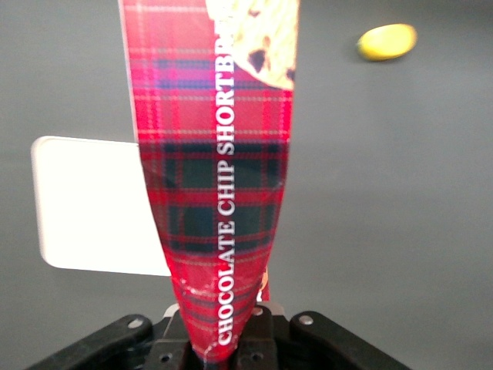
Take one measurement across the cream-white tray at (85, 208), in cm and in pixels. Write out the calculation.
True span ~ 24.2 cm
Edges: (93, 140), (105, 271)
Apparent span = sqrt((105 - 93)**2 + (271 - 140)**2) = 132 px
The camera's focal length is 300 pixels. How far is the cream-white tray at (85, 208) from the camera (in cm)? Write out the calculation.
Distance = focal length * true span / apparent span = 300 * 24.2 / 132 = 55.0 cm
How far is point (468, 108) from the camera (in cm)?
52.0
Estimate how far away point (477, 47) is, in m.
0.50
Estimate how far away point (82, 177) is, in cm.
51.4
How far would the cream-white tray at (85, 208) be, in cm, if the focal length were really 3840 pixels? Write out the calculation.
Distance = focal length * true span / apparent span = 3840 * 24.2 / 132 = 704.0 cm
